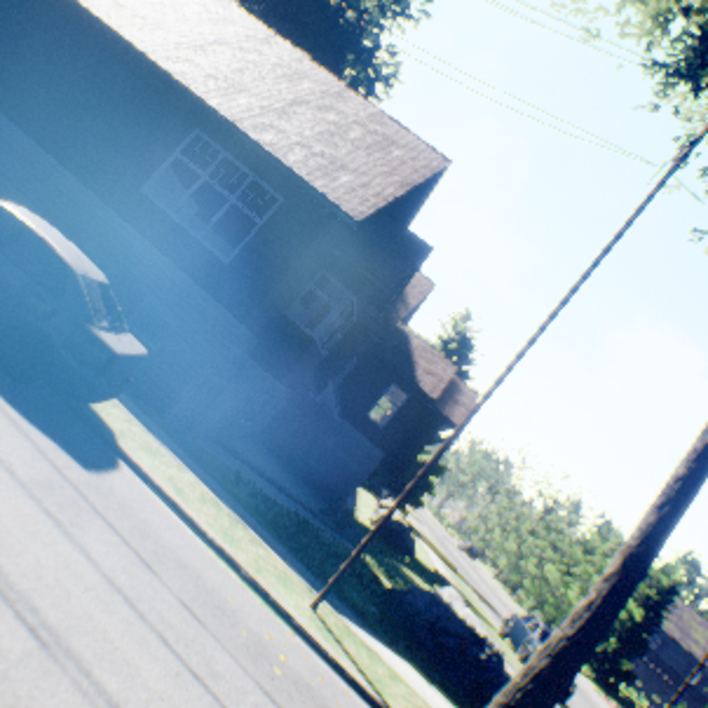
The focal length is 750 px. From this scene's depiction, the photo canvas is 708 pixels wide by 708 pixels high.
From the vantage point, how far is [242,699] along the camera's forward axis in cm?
682

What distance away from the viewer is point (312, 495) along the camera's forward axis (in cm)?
3465

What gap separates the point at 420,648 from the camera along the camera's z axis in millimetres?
16042

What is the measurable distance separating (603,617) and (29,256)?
11.2 metres

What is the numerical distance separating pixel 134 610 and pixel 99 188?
13.2 meters

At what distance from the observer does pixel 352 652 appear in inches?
428

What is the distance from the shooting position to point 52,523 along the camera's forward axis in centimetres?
656

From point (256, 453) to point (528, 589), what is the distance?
59.1 metres

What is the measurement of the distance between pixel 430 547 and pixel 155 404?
35420 millimetres

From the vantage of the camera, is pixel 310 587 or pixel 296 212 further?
pixel 296 212

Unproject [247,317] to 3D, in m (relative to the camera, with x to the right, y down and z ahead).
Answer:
(-2.50, -0.89, 16.99)

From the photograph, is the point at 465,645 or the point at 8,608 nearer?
the point at 8,608

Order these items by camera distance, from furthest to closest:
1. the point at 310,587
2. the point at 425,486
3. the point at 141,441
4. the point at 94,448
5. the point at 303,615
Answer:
1. the point at 425,486
2. the point at 310,587
3. the point at 141,441
4. the point at 303,615
5. the point at 94,448

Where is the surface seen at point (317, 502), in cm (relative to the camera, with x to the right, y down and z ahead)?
(-179, 623, 3372)

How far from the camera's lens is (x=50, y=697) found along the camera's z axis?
454 centimetres

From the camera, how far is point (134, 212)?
1724cm

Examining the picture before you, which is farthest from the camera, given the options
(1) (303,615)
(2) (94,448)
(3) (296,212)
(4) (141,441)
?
(3) (296,212)

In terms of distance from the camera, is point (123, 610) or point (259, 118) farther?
point (259, 118)

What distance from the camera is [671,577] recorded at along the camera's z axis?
202 ft

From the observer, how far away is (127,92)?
1755cm

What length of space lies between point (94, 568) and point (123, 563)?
24.2 inches

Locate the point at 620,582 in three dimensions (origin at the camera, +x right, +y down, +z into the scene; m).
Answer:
(4.45, 3.80, 14.26)

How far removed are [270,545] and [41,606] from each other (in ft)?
24.4
